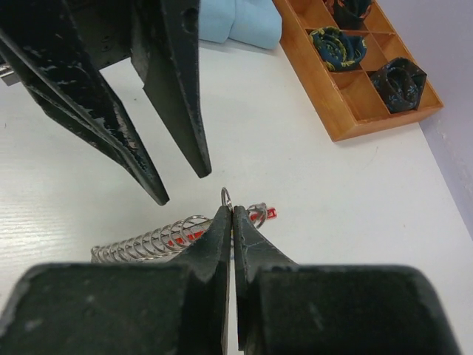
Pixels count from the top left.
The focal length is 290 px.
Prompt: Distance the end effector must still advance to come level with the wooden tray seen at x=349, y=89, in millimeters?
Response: About 330 mm.

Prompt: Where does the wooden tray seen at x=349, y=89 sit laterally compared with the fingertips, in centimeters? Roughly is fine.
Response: 19 cm to the right, more or less.

